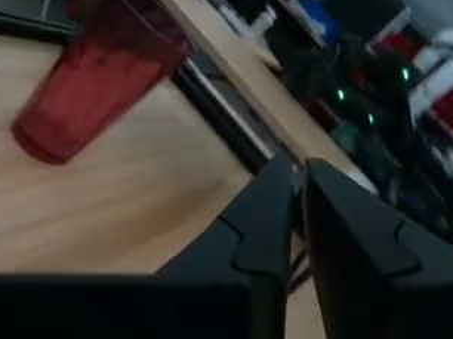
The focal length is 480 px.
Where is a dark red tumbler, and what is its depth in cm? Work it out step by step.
Position in the image: (98, 73)
Edges: (12, 129), (159, 5)
Span in pixels = √((159 - 12)² + (129 - 5)²) = 192 px
Physical span ≈ 16.9 cm
Distance from the camera = focal length × physical span / span in pixels = 480 × 16.9 / 192 = 42.2 cm
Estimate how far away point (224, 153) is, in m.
0.787
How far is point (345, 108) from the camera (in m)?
0.727
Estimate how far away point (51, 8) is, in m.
3.108
